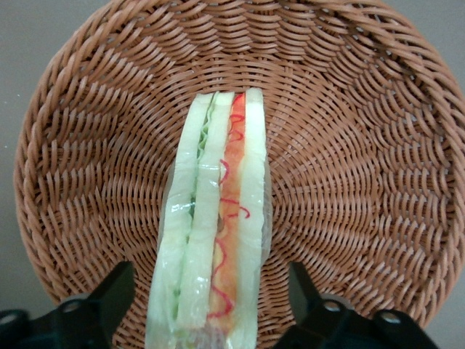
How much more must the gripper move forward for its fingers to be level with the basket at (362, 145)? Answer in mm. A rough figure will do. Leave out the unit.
57
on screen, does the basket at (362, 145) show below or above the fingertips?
above
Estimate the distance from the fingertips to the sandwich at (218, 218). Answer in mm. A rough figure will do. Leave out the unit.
43
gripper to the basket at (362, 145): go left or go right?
right
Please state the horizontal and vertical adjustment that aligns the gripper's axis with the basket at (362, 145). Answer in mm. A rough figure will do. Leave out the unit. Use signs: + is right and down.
(108, -68)
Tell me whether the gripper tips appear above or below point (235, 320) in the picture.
above
